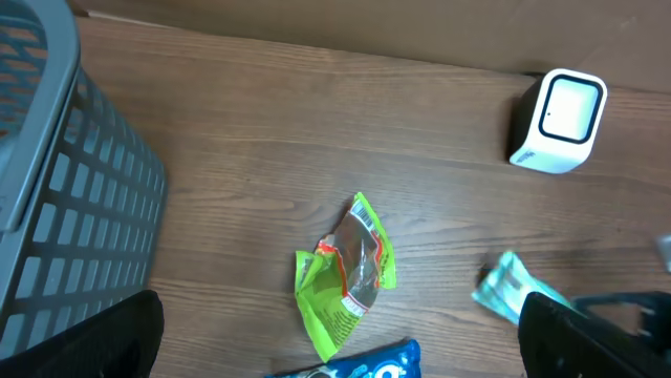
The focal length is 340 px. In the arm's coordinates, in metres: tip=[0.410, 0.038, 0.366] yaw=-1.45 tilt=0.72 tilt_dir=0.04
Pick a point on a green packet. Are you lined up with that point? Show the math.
Green packet: at (343, 272)
Spot straight below the gripper: (315, 288)
Error right in the image ≈ 0.033 m
Error up in the image ≈ 0.019 m
Image right, in the arm's axes = (cos(yaw), sin(yaw)) = (cos(-1.45), sin(-1.45)) = (0.121, -0.993)
Image up, in the arm's axes = (-sin(yaw), cos(yaw)) = (0.993, 0.121)
Move = error right × image right + error up × image up = 0.033 × (0.121, -0.993) + 0.019 × (0.993, 0.121) = (0.023, -0.030) m
New position = tip + move = (0.410, 0.038) + (0.023, -0.030) = (0.433, 0.008) m
Distance to move = √(0.023² + (-0.030)²) = 0.038 m
Lined up (within 0.02 m)? 0.038 ≥ 0.02, so no
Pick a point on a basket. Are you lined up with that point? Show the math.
Basket: at (82, 174)
Spot straight below the gripper: (315, 288)
Error right in the image ≈ -0.191 m
Error up in the image ≈ 0.087 m
Image right, in the arm's axes = (cos(yaw), sin(yaw)) = (cos(-1.45), sin(-1.45)) = (0.121, -0.993)
Image up, in the arm's axes = (-sin(yaw), cos(yaw)) = (0.993, 0.121)
Move = error right × image right + error up × image up = -0.191 × (0.121, -0.993) + 0.087 × (0.993, 0.121) = (0.063, 0.200) m
New position = tip + move = (0.410, 0.038) + (0.063, 0.200) = (0.473, 0.238) m
Distance to move = √(0.063² + 0.200²) = 0.210 m
Lined up (within 0.02 m)? 0.210 ≥ 0.02, so no
